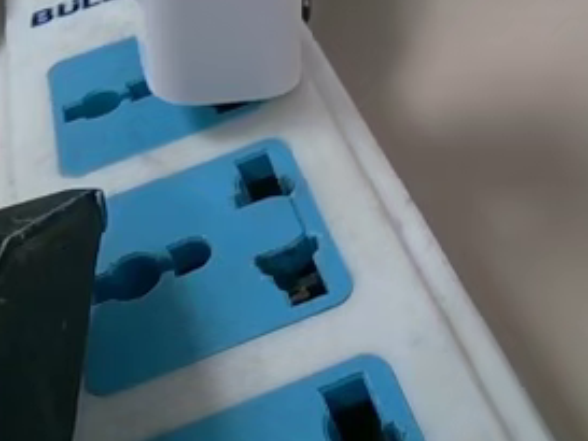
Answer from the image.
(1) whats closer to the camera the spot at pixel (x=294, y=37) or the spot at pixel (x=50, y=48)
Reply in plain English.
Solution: Out of the spot at pixel (x=294, y=37) and the spot at pixel (x=50, y=48), closest to the camera is the spot at pixel (x=294, y=37).
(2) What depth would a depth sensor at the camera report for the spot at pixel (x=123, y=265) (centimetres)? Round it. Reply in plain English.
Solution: Looking through the camera, the spot at pixel (x=123, y=265) is about 12 cm away.
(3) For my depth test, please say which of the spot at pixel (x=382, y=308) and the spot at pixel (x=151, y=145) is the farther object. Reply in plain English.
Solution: Comparing the spot at pixel (x=382, y=308) with the spot at pixel (x=151, y=145), the object at greater depth is the spot at pixel (x=151, y=145).
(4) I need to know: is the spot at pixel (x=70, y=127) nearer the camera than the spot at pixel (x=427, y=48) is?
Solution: Yep
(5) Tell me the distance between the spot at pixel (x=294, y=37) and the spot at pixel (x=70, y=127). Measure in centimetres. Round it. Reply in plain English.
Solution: The segment joining the spot at pixel (x=294, y=37) and the spot at pixel (x=70, y=127) has a length of 4 cm.
